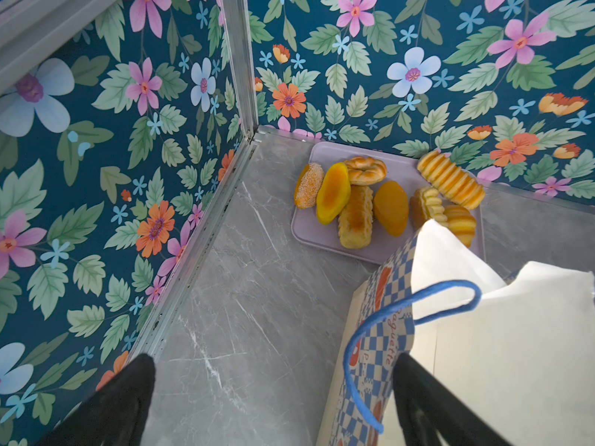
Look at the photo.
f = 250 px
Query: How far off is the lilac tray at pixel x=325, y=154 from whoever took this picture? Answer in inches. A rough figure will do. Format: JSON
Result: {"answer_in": 25}
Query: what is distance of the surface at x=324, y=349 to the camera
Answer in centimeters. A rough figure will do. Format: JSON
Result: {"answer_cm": 44}
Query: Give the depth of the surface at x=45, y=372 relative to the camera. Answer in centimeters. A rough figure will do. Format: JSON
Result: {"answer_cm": 30}
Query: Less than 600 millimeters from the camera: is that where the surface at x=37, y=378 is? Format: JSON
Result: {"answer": true}
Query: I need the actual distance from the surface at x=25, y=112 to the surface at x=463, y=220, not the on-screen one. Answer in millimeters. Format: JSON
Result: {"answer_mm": 664}
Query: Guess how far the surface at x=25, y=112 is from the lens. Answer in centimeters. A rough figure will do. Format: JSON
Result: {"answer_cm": 22}
